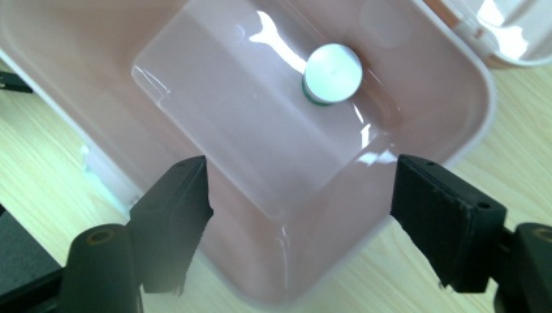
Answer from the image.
distance camera the box floor at <215, 84>
A rough figure will do. Don't use digits. Two hundred fifty-seven millimetres
What distance separates point <143, 61> from the camera? A rough figure will do. Don't use digits. Two hundred fifty-six millimetres
From this vantage point, how far off is point <160, 110>? A rough figure will do. Don't use digits. Two hundred fifty-eight millimetres
What's the depth to point <491, 227>? A rough figure will do. Don't use digits. Sixty-six millimetres
Is it the case that point <121, 134> is closer to the camera than point <263, 184>? (yes/no) Yes
distance from the box floor at <215, 84> to point <143, 61>? A rough figure will do. Don't use digits. Sixty-eight millimetres
how far away is point <238, 97> from the camera in this shot
A rough figure will do. Don't use digits. Two hundred fifty-seven millimetres
